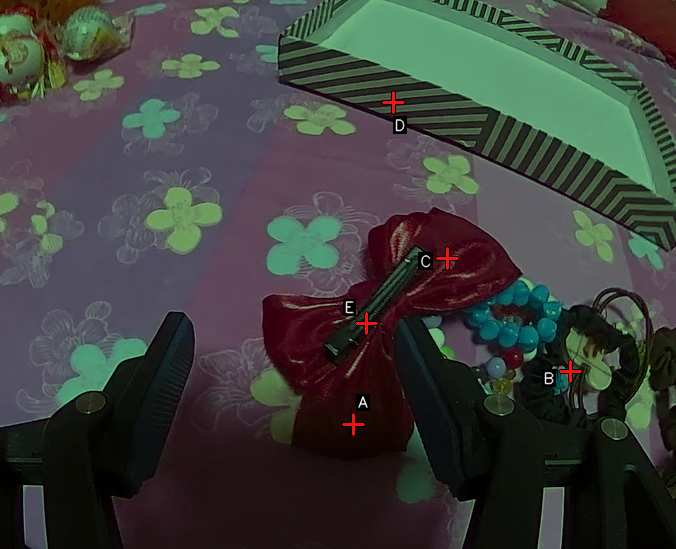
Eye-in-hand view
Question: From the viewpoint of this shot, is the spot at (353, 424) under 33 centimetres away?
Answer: yes

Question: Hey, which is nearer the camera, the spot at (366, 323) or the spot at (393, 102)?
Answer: The spot at (366, 323) is closer.

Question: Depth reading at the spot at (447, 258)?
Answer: Approximately 16.2 centimetres.

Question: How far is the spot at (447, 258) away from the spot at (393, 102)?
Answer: The distance is about 14.0 centimetres.

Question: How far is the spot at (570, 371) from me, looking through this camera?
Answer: 17.2 centimetres or so.

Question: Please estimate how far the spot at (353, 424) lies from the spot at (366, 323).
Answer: Best guess: 3.7 centimetres.

